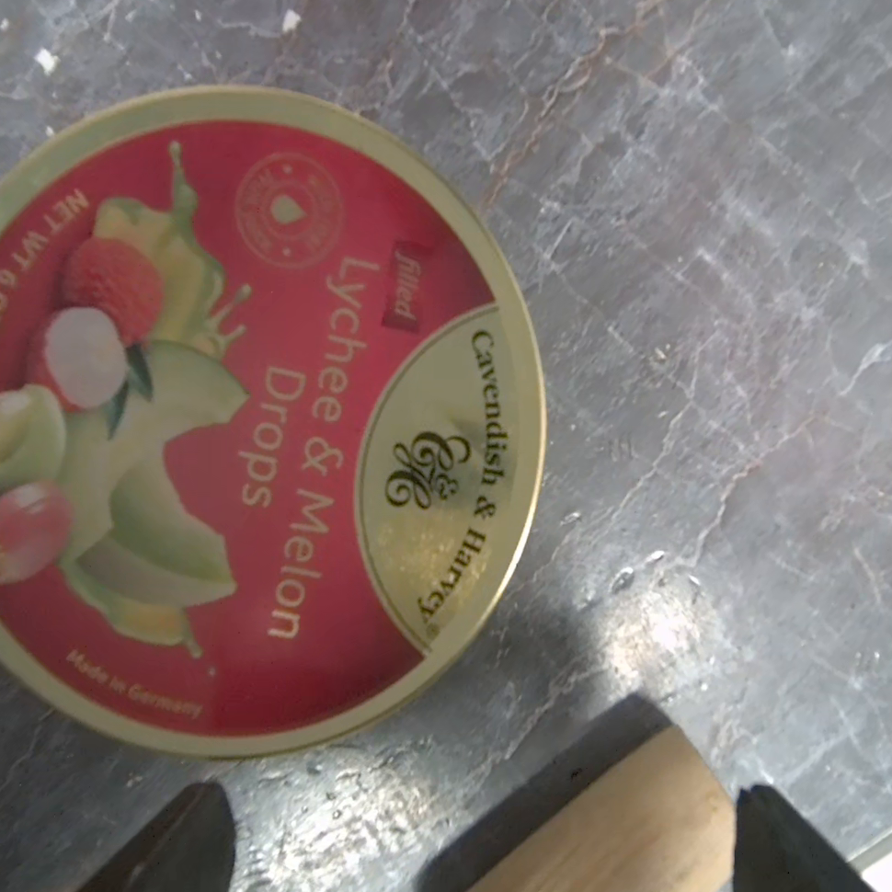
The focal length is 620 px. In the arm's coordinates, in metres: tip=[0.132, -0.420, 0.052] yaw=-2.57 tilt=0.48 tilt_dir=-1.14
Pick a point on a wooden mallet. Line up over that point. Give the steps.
Wooden mallet: at (574, 884)
Spot straight below the gripper: (454, 715)
Gap right in the image: about 0.021 m
Gap up in the image: about -0.022 m
Image right, in the arm's axes = (cos(yaw), sin(yaw)) = (cos(-2.57), sin(-2.57)) = (-0.841, -0.541)
Image up, in the arm's axes = (-sin(yaw), cos(yaw)) = (0.541, -0.841)
Move = gap right * image right + gap up * image up = 0.021 * (-0.841, -0.541) + (-0.022) * (0.541, -0.841) = (-0.030, 0.007) m
New position = tip + move = (0.132, -0.420) + (-0.030, 0.007) = (0.102, -0.413) m
Length of the move = sqrt((-0.030)^2 + 0.007^2) = 0.031 m
Already lined up (within 0.02 m)? 0.031 >= 0.02, so no
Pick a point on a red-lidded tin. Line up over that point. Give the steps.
Red-lidded tin: at (224, 422)
Spot straight below the gripper: (454, 715)
Gap right in the image: about -0.038 m
Gap up in the image: about 0.058 m
Image right, in the arm's axes = (cos(yaw), sin(yaw)) = (cos(-2.57), sin(-2.57)) = (-0.841, -0.541)
Image up, in the arm's axes = (-sin(yaw), cos(yaw)) = (0.541, -0.841)
Move = gap right * image right + gap up * image up = -0.038 * (-0.841, -0.541) + 0.058 * (0.541, -0.841) = (0.063, -0.028) m
New position = tip + move = (0.132, -0.420) + (0.063, -0.028) = (0.195, -0.448) m
Length of the move = sqrt(0.063^2 + (-0.028)^2) = 0.069 m
Already lined up (within 0.02 m)? 0.069 >= 0.02, so no
